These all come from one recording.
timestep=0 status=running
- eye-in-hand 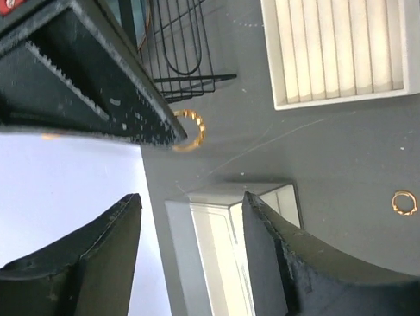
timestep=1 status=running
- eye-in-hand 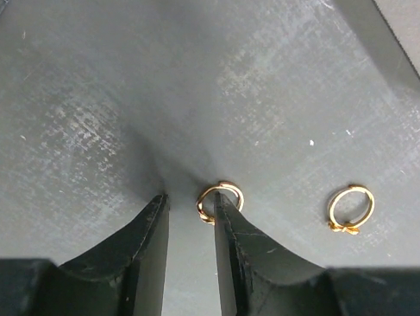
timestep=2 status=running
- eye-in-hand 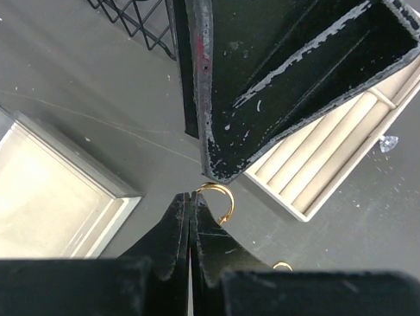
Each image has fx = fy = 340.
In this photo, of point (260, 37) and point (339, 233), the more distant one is point (339, 233).
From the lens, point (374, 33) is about 9.7 centimetres away.
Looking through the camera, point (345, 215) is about 35.1 centimetres away.
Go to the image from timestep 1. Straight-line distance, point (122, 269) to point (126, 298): 0.9 centimetres.
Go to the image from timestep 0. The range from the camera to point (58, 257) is 7.6 centimetres.
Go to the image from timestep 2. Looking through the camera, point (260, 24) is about 9.5 centimetres away.
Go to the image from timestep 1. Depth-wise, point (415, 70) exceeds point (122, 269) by 6.9 centimetres.
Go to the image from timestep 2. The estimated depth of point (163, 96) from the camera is 37.0 centimetres.
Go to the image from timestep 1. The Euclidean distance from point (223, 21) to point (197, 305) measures 14.6 centimetres.
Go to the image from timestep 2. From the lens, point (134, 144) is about 36.6 centimetres away.
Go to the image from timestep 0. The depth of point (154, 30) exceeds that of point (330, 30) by 24.4 centimetres.
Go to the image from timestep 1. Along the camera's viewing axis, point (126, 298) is 6.0 centimetres out.
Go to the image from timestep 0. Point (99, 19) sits 11.6 centimetres from the camera.
